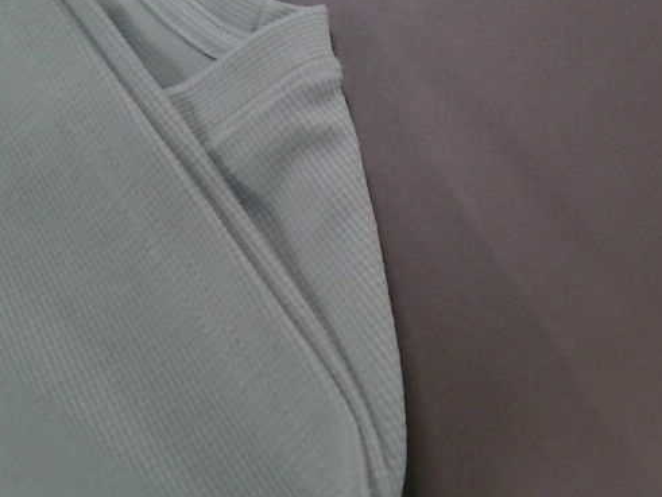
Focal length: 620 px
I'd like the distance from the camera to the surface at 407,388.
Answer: Approx. 18.4cm
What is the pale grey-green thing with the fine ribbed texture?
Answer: folded ribbed fabric
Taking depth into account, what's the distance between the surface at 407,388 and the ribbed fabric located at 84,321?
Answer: Approx. 9.7cm
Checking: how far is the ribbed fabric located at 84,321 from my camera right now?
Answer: Approx. 18.2cm
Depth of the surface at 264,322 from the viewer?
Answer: Approx. 17.8cm
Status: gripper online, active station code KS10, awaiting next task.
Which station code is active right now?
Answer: KS10
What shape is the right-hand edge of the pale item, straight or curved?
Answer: gently curved
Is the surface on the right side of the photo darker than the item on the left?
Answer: Yes, the surface on the right is darker.
